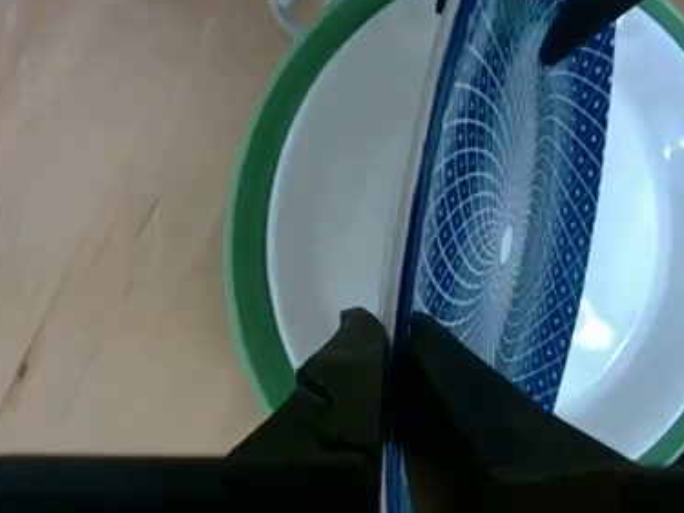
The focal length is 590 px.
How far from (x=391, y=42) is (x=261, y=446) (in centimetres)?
20.7

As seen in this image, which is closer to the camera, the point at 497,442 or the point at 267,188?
the point at 497,442

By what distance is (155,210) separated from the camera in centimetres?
23.6

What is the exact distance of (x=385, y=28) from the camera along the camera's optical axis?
0.23 meters

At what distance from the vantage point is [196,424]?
0.25 meters

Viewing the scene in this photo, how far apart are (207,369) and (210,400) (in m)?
0.01

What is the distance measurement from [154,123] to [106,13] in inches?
1.80

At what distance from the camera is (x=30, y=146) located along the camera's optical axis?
0.22 metres

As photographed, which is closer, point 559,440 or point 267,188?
point 559,440

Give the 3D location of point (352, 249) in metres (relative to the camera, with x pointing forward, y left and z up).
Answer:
(0.252, -0.004, 0.003)

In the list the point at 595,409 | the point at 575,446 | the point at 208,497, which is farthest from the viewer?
the point at 595,409

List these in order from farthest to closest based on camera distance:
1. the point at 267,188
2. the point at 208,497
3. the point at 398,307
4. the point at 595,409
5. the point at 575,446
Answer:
1. the point at 595,409
2. the point at 267,188
3. the point at 398,307
4. the point at 575,446
5. the point at 208,497

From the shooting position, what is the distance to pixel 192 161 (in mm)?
239

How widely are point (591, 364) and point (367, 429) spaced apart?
262mm

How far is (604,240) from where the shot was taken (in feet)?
0.96

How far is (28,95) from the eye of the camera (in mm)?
217

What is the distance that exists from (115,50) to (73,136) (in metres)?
0.04

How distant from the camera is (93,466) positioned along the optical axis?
35mm

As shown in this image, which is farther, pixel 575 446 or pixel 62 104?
pixel 62 104

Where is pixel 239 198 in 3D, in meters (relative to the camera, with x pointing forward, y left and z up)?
(0.211, 0.037, 0.021)

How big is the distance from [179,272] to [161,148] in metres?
0.05

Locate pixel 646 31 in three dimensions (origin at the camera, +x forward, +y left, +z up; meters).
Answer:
(0.264, -0.135, 0.100)

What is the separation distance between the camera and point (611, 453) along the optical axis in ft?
0.20
